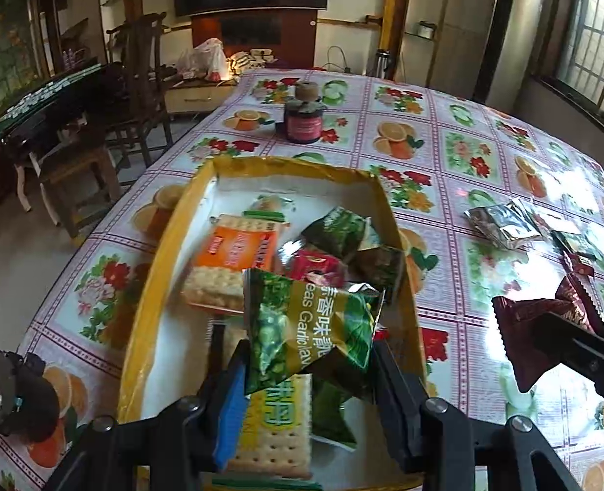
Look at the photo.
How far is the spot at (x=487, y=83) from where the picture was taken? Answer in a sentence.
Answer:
From the viewpoint of this photo, the spot at (x=487, y=83) is 5.0 ft away.
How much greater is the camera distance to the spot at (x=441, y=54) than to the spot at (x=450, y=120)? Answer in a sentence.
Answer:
The extra depth of the spot at (x=441, y=54) over the spot at (x=450, y=120) is 4.0 ft.
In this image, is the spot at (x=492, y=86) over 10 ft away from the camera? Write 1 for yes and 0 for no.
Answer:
0
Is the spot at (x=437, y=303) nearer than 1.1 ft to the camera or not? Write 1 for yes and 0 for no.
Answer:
1
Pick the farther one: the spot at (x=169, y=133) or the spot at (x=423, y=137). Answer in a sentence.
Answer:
Between the spot at (x=169, y=133) and the spot at (x=423, y=137), the more distant from the lens is the spot at (x=169, y=133).
